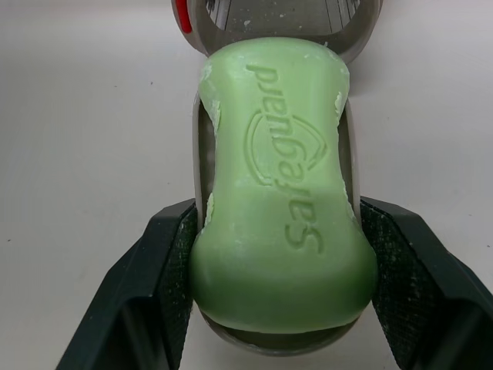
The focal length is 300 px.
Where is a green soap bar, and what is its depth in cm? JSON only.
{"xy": [283, 261], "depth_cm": 7.0}
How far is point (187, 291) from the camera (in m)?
0.08
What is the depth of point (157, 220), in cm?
7.7
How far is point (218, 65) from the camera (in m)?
0.09
